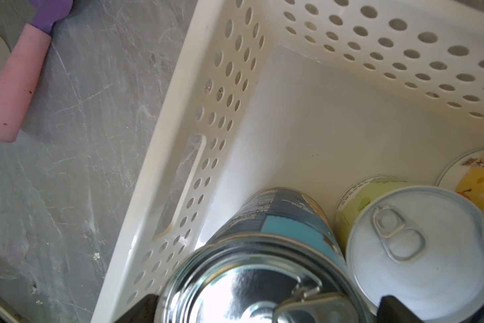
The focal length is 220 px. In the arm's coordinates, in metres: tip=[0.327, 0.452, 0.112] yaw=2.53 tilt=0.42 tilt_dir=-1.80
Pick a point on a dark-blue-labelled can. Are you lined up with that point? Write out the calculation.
Dark-blue-labelled can: pixel (257, 310)
Spot straight below the gripper: (266, 307)
Error right in the picture: about 0.000 m
Error up in the picture: about 0.010 m
Picture right, in the arm's axes = (cos(yaw), sin(yaw)) = (cos(2.53), sin(2.53)) = (-0.819, 0.574)
Picture up, in the arm's axes = (-sin(yaw), cos(yaw)) = (-0.574, -0.819)
Move = error right * picture right + error up * picture up = 0.000 * (-0.819, 0.574) + 0.010 * (-0.574, -0.819) = (-0.006, -0.008) m
New position = tip + move = (0.327, 0.452) + (-0.006, -0.008) = (0.321, 0.444) m
Length of the move = sqrt((-0.006)^2 + (-0.008)^2) = 0.010 m
Lined up (within 0.02 m)? 0.010 < 0.02, so yes
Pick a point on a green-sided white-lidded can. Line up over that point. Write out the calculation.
Green-sided white-lidded can: pixel (420, 254)
Spot straight below the gripper: (266, 307)
Error right in the picture: about 0.079 m
Error up in the picture: about 0.009 m
Picture right, in the arm's axes = (cos(yaw), sin(yaw)) = (cos(2.53), sin(2.53)) = (-0.819, 0.574)
Picture up, in the arm's axes = (-sin(yaw), cos(yaw)) = (-0.574, -0.819)
Move = error right * picture right + error up * picture up = 0.079 * (-0.819, 0.574) + 0.009 * (-0.574, -0.819) = (-0.070, 0.038) m
New position = tip + move = (0.327, 0.452) + (-0.070, 0.038) = (0.257, 0.490) m
Length of the move = sqrt((-0.070)^2 + 0.038^2) = 0.080 m
Lined up before the move (within 0.02 m)? 0.080 >= 0.02, so no
